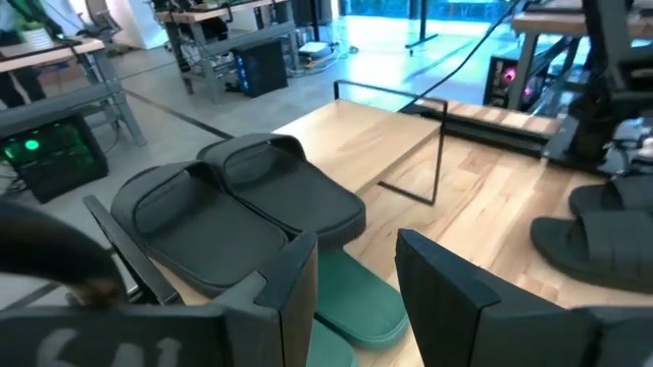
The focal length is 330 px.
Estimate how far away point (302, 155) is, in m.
0.364
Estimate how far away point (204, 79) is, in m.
3.369
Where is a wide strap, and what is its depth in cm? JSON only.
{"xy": [617, 229], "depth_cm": 39.5}
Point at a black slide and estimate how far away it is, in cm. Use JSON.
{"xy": [597, 248], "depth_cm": 38.8}
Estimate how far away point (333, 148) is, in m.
0.437
